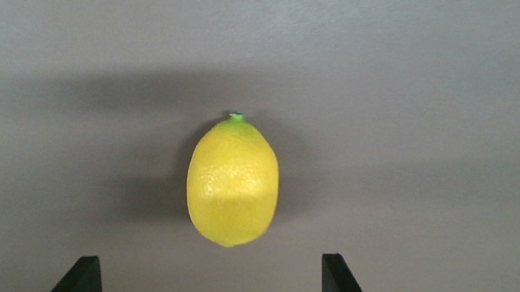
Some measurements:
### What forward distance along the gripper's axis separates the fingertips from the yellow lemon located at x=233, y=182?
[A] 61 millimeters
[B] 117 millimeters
A

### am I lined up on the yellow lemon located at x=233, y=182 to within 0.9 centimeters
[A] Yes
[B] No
B

